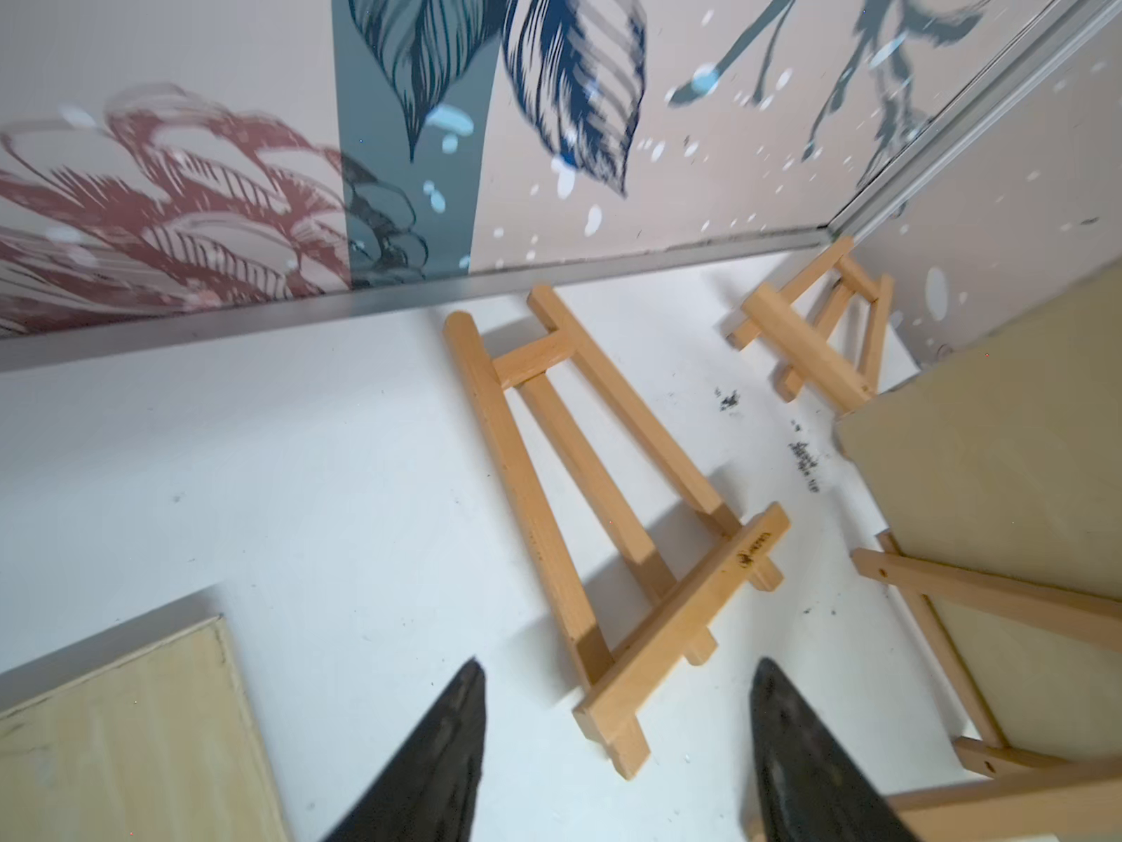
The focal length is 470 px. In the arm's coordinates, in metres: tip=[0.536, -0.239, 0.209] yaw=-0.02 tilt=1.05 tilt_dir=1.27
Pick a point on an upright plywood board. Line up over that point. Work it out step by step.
Upright plywood board: pixel (1073, 401)
Where the gripper would land: (451, 693)
Error right in the picture: about 0.227 m
Error up in the picture: about 0.108 m
Picture right, in the arm's axes = (cos(yaw), sin(yaw)) = (cos(-0.02), sin(-0.02)) = (1.000, -0.020)
Picture up, in the arm's axes = (-sin(yaw), cos(yaw)) = (0.020, 1.000)
Move = error right * picture right + error up * picture up = 0.227 * (1.000, -0.020) + 0.108 * (0.020, 1.000) = (0.229, 0.103) m
Target = tip + move = (0.536, -0.239) + (0.229, 0.103) = (0.765, -0.136) m
Distance to move = sqrt(0.229^2 + 0.103^2) = 0.251 m
Lined up before moving (within 0.02 m)? 0.251 >= 0.02, so no
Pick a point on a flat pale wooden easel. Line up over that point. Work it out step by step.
Flat pale wooden easel: pixel (589, 469)
Where the gripper would land: (451, 693)
Error right in the picture: about 0.069 m
Error up in the picture: about 0.125 m
Picture right, in the arm's axes = (cos(yaw), sin(yaw)) = (cos(-0.02), sin(-0.02)) = (1.000, -0.020)
Picture up, in the arm's axes = (-sin(yaw), cos(yaw)) = (0.020, 1.000)
Move = error right * picture right + error up * picture up = 0.069 * (1.000, -0.020) + 0.125 * (0.020, 1.000) = (0.072, 0.124) m
Target = tip + move = (0.536, -0.239) + (0.072, 0.124) = (0.608, -0.115) m
Distance to move = sqrt(0.072^2 + 0.124^2) = 0.143 m
Lined up before moving (within 0.02 m)? 0.143 >= 0.02, so no
